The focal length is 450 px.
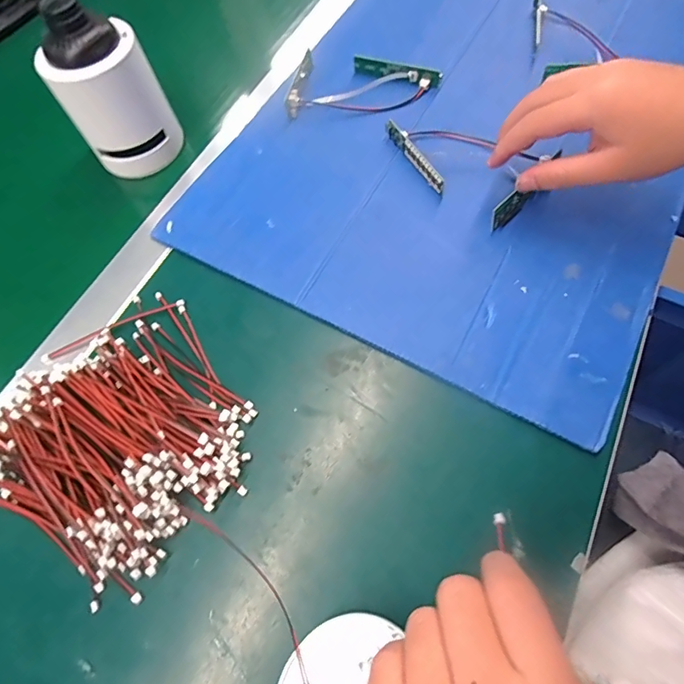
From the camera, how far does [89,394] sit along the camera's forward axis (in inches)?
11.38

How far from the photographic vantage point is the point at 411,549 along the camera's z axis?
26.3cm

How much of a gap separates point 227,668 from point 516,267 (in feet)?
1.017

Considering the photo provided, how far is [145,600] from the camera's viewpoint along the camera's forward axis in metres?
0.255

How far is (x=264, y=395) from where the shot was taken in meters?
0.305

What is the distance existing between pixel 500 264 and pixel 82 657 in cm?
35.7

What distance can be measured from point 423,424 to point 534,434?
0.226ft

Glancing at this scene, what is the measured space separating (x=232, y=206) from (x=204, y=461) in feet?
0.692

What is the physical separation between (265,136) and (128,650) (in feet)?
1.266

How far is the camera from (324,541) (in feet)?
0.869

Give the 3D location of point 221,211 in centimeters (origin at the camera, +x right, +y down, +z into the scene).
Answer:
(-10.0, -10.8, 36.8)

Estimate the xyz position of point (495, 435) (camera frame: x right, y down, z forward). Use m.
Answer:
(0.098, 0.060, 0.284)

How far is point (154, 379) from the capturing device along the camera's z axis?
0.990ft

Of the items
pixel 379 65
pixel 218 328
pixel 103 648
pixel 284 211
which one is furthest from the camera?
pixel 379 65

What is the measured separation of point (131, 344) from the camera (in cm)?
32.1

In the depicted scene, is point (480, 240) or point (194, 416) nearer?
point (194, 416)

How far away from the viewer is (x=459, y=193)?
357mm

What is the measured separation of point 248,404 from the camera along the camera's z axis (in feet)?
0.980

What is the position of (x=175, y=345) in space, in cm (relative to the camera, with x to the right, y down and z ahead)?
(-12.1, 0.3, 32.5)

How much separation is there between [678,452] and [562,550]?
60.8 centimetres

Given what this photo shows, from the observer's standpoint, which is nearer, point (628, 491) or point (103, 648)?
point (103, 648)

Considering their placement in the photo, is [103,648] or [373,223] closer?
[103,648]

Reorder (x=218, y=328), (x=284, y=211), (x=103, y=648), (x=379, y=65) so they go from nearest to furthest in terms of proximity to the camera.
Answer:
(x=103, y=648) < (x=218, y=328) < (x=284, y=211) < (x=379, y=65)
